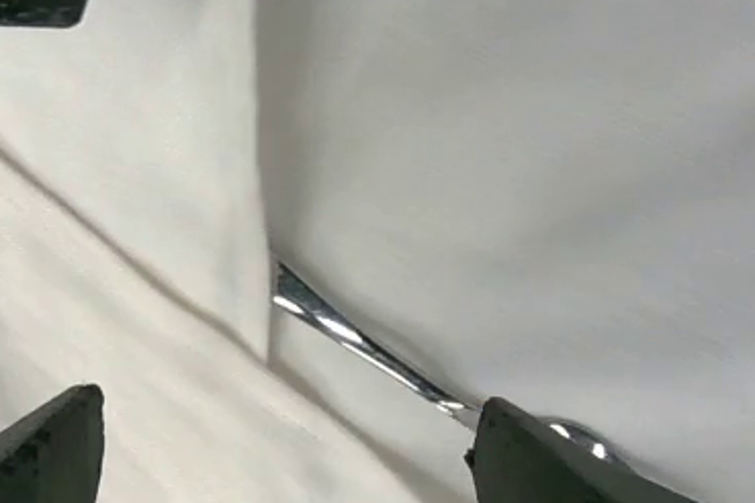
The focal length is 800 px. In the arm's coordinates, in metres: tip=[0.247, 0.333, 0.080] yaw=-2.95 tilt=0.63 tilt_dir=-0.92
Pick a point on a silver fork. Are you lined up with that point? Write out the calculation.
Silver fork: pixel (295, 297)
Going straight down, the gripper lands at: (361, 302)
Error right in the image ≈ -0.018 m
Error up in the image ≈ 0.000 m
Image right, in the arm's axes = (cos(yaw), sin(yaw)) = (cos(-2.95), sin(-2.95)) = (-0.982, -0.190)
Image up, in the arm's axes = (-sin(yaw), cos(yaw)) = (0.190, -0.982)
Move = error right × image right + error up × image up = -0.018 × (-0.982, -0.190) + 0.000 × (0.190, -0.982) = (0.018, 0.003) m
Goal = tip + move = (0.247, 0.333) + (0.018, 0.003) = (0.265, 0.336) m
Length of the move = √(0.018² + 0.003²) = 0.018 m
Lined up (within 0.02 m)? 0.018 < 0.02, so yes
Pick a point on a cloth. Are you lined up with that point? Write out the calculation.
Cloth: pixel (563, 86)
Going straight down, the gripper lands at: (361, 302)
Error right in the image ≈ 0.045 m
Error up in the image ≈ 0.055 m
Image right, in the arm's axes = (cos(yaw), sin(yaw)) = (cos(-2.95), sin(-2.95)) = (-0.982, -0.190)
Image up, in the arm's axes = (-sin(yaw), cos(yaw)) = (0.190, -0.982)
Move = error right × image right + error up × image up = 0.045 × (-0.982, -0.190) + 0.055 × (0.190, -0.982) = (-0.034, -0.063) m
Goal = tip + move = (0.247, 0.333) + (-0.034, -0.063) = (0.213, 0.270) m
Length of the move = √((-0.034)² + (-0.063)²) = 0.072 m
Lined up (within 0.02 m)? 0.072 ≥ 0.02, so no
